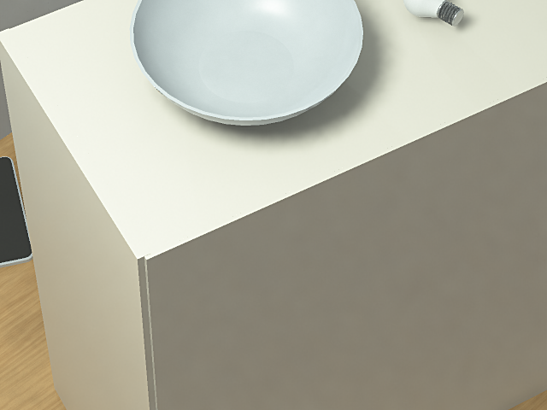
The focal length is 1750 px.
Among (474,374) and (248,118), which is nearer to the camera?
(248,118)

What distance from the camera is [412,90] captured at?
144.7cm

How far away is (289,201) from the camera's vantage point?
4.544ft

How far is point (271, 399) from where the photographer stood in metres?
1.624

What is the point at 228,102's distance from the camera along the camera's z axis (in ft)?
4.691

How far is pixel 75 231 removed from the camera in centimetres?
150.5

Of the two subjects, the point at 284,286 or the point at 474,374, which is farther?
the point at 474,374

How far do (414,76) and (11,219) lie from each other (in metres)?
0.760

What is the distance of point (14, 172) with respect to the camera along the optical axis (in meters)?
2.115

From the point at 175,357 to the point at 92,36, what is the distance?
27.9cm

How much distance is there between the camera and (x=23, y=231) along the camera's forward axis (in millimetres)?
2063

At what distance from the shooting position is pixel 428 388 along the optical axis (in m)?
1.788

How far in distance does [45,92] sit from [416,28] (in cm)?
31.7

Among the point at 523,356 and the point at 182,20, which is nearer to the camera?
the point at 182,20

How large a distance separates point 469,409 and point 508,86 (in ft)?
1.763

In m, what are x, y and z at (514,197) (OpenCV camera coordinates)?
(0.216, -0.007, 1.576)

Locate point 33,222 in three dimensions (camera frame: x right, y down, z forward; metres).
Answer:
(-0.227, 0.017, 1.663)
